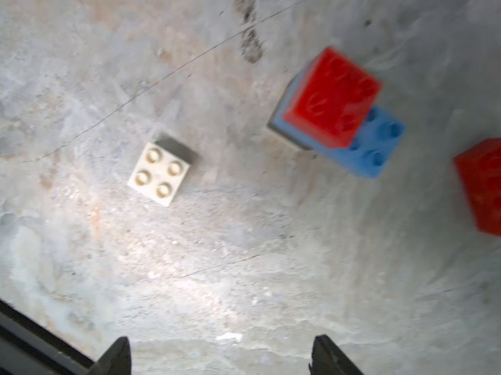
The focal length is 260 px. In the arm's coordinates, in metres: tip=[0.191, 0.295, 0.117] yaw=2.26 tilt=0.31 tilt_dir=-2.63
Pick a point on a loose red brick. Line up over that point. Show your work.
Loose red brick: pixel (497, 185)
Spot straight below the gripper: (211, 245)
Offset right in the picture ≈ 0.205 m
Offset up in the picture ≈ 0.047 m
Picture right, in the arm's axes = (cos(yaw), sin(yaw)) = (cos(2.26), sin(2.26)) = (-0.636, 0.772)
Picture up, in the arm's axes = (-sin(yaw), cos(yaw)) = (-0.772, -0.636)
Move = offset right · picture right + offset up · picture up = 0.205 · (-0.636, 0.772) + 0.047 · (-0.772, -0.636) = (-0.167, 0.128) m
New position = tip + move = (0.191, 0.295) + (-0.167, 0.128) = (0.024, 0.423) m
Distance to move = √((-0.167)² + 0.128²) = 0.210 m
Lined up to begin with (within 0.02 m)? 0.210 ≥ 0.02, so no
